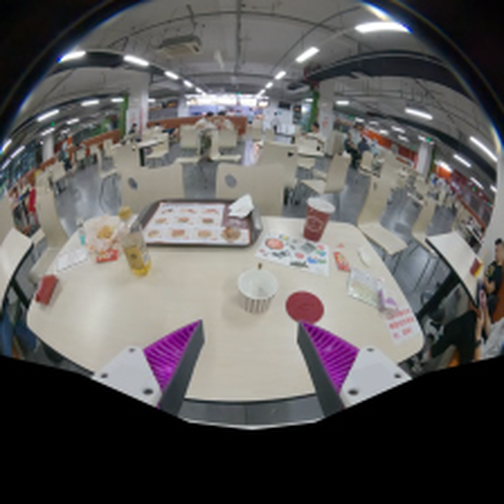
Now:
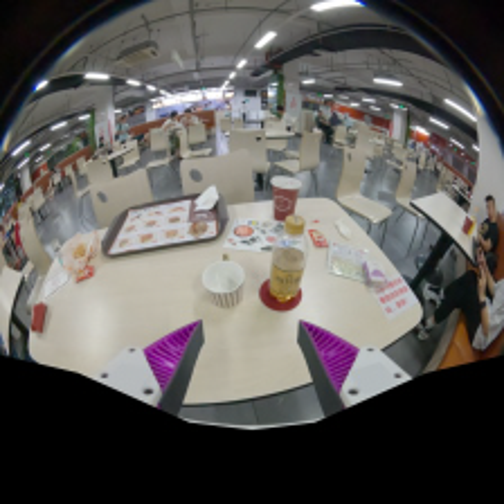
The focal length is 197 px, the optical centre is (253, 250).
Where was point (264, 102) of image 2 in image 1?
[296, 117]
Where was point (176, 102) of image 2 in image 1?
[210, 102]
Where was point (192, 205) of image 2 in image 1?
[226, 210]
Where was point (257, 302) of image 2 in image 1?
[283, 312]
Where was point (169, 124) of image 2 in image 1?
[203, 124]
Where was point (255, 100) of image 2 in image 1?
[287, 113]
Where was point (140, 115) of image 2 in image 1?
[173, 109]
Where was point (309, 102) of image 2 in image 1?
[340, 123]
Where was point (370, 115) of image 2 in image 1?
[397, 145]
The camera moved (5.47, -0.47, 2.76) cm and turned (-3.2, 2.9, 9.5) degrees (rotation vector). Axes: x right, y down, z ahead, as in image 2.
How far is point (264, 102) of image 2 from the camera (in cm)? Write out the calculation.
In image 1: (296, 117)
Lens distortion: too large to triangulate
Depth by eye ~ 592.7 cm
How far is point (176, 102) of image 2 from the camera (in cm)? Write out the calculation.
In image 1: (210, 102)
Lens distortion: too large to triangulate
Depth by eye ~ 515.6 cm
